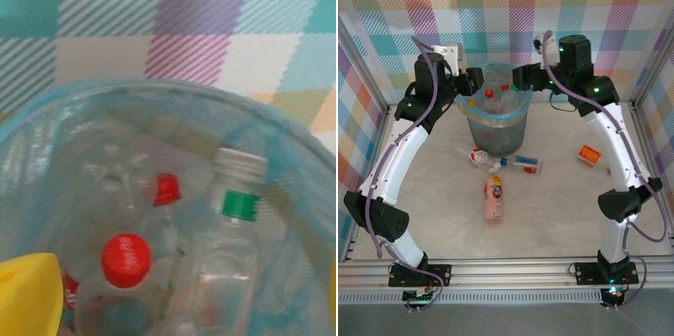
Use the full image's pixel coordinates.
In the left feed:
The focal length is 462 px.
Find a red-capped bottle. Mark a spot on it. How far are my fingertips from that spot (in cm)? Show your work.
Where the fingertips would meet: at (196, 277), depth: about 9.3 cm
Red-capped bottle: at (127, 272), depth: about 26.9 cm
Ahead = object depth - fingertip depth = 26.9 - 9.3 = 17.6 cm
Right of the fingertips: about -3.9 cm
Down from the fingertips: about 6.4 cm
Total distance = sqrt(ahead^2 + right^2 + down^2) = sqrt(17.6^2 + (-3.9)^2 + 6.4^2) = 19.1 cm
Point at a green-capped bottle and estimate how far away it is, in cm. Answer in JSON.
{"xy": [228, 254], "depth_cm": 31.8}
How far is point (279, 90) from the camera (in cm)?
56.5
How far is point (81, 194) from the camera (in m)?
0.328
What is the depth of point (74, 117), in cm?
31.8
